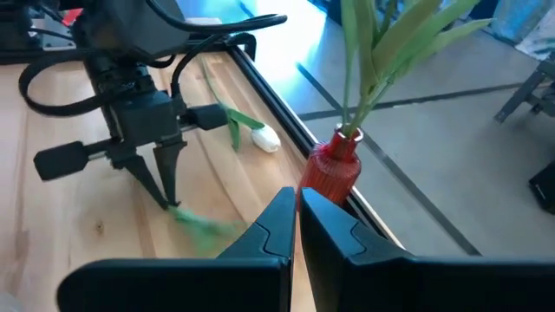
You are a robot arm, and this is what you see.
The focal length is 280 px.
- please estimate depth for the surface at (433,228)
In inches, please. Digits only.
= 55.7
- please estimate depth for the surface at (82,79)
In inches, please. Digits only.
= 18.4
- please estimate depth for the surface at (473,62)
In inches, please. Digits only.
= 123.8
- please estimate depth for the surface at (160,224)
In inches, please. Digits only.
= 12.3
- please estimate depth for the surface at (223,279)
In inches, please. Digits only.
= 1.3
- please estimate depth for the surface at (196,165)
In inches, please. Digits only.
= 15.0
